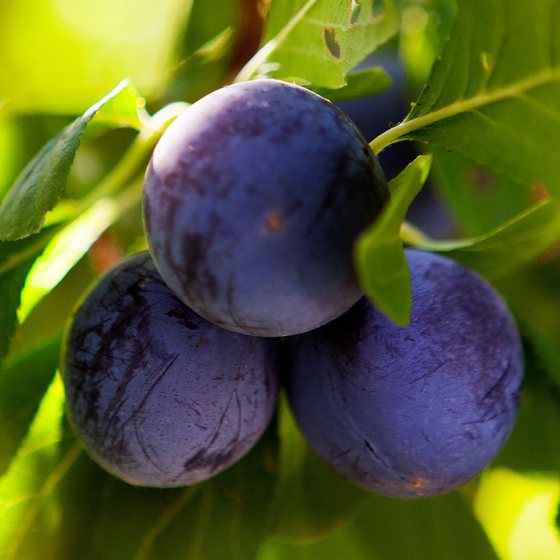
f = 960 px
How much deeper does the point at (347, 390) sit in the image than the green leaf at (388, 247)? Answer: 1.5 inches
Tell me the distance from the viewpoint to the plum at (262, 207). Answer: 5.5 inches
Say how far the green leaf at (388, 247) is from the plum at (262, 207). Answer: 0.8 inches
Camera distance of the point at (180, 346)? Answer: 6.7 inches
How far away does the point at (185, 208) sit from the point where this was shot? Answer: 5.6 inches
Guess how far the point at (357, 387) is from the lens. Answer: 6.8 inches
